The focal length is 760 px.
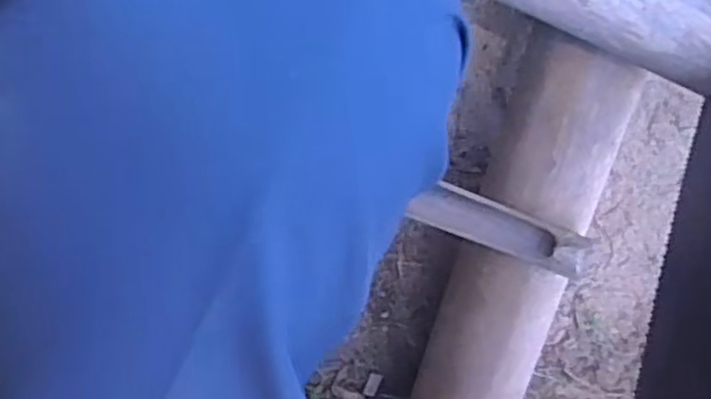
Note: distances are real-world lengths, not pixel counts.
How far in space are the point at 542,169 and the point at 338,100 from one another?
37.2 centimetres

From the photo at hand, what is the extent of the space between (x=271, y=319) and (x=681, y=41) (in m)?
0.352

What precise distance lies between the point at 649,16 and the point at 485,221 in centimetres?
18.1

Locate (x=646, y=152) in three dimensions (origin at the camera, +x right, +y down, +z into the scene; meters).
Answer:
(0.254, -0.041, 0.639)

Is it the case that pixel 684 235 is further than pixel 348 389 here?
No

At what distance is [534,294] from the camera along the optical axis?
56.6 cm

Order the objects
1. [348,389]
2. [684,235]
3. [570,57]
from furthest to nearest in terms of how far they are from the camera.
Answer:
[348,389] → [570,57] → [684,235]

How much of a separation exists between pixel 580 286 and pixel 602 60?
239 mm

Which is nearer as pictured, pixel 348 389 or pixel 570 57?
pixel 570 57

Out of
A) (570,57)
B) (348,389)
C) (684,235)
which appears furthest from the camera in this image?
(348,389)

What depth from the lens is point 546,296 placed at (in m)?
0.577

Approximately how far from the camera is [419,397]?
62.7cm

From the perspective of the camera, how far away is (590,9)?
1.440ft

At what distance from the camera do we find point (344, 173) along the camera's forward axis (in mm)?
194

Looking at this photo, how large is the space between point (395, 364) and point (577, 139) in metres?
0.270

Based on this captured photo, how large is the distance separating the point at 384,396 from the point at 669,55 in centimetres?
39.0

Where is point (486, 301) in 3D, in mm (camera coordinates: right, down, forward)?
(100, 77, 572)

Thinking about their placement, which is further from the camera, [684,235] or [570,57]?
[570,57]

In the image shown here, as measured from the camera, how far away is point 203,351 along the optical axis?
197mm

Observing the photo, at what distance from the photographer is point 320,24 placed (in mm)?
185

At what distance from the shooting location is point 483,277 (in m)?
0.571

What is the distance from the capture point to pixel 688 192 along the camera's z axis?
45.3 centimetres

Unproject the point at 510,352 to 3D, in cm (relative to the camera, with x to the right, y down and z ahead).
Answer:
(12.0, 11.7, 58.3)
